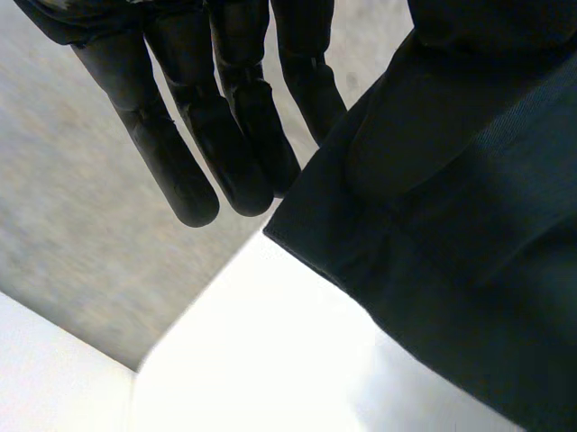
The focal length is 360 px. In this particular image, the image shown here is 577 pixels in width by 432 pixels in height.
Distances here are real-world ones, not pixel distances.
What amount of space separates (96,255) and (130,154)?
21.9 cm

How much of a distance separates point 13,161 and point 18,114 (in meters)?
0.083

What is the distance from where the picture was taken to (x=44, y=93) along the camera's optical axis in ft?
2.002

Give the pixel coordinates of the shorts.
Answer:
[469, 252]

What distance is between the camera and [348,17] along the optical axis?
761 mm

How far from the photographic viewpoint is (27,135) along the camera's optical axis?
61.9 centimetres

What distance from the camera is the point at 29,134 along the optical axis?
619mm

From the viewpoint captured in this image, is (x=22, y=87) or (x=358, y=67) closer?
(x=22, y=87)

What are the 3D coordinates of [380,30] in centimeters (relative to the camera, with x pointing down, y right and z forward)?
(-42.8, 20.5, 79.4)

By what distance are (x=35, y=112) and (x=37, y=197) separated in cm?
15.3

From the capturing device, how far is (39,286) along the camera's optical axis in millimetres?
690

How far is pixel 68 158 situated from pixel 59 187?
0.058m

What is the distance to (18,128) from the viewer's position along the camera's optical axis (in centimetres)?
61.2

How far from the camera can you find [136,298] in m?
0.767

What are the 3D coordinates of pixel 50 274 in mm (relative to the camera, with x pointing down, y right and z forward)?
(110, -474, 697)

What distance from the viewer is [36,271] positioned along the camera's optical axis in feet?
2.240
